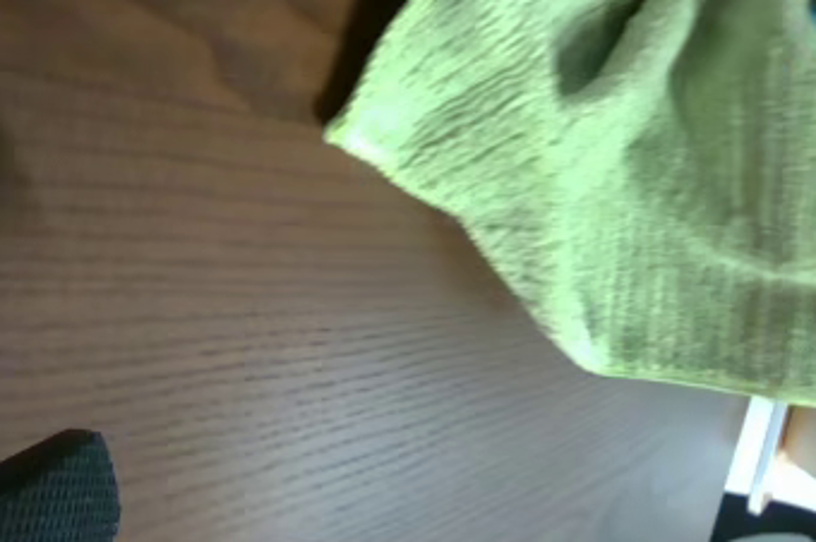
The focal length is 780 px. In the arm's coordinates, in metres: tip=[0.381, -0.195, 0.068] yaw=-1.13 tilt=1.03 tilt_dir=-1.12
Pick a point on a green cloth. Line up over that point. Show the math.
Green cloth: pixel (606, 101)
Going straight down, the gripper lands at: (68, 284)
Gap right in the image ≈ 0.148 m
Gap up in the image ≈ -0.002 m
Image right, in the arm's axes = (cos(yaw), sin(yaw)) = (cos(-1.13), sin(-1.13)) = (0.427, -0.904)
Image up, in the arm's axes = (-sin(yaw), cos(yaw)) = (0.904, 0.427)
Move = gap right × image right + gap up × image up = 0.148 × (0.427, -0.904) + (-0.002) × (0.904, 0.427) = (0.061, -0.135) m
New position = tip + move = (0.381, -0.195) + (0.061, -0.135) = (0.442, -0.330) m
Distance to move = √(0.061² + (-0.135)²) = 0.148 m
Lined up already (within 0.02 m)? 0.148 ≥ 0.02, so no
